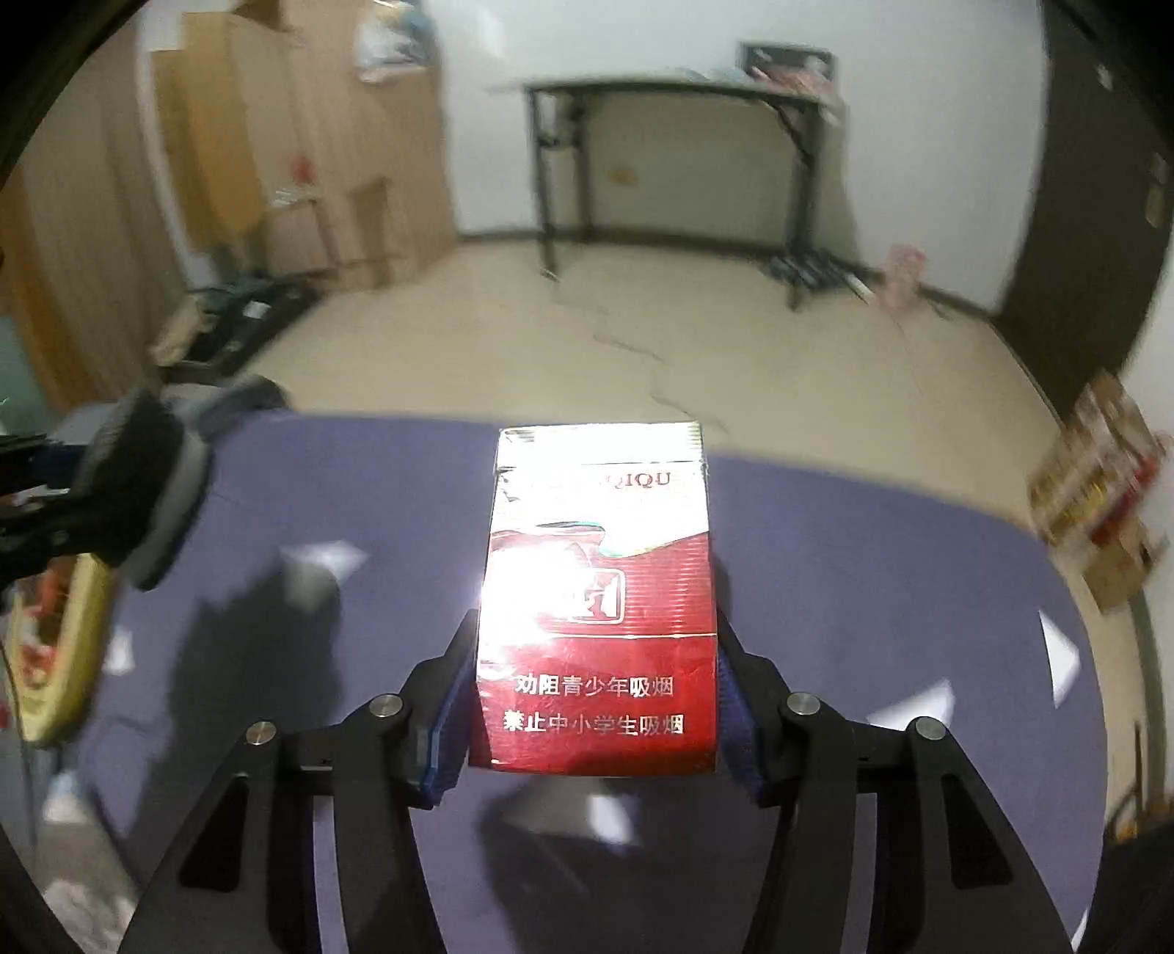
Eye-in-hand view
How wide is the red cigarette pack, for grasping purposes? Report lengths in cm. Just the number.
5.3

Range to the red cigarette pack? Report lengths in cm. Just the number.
9.7

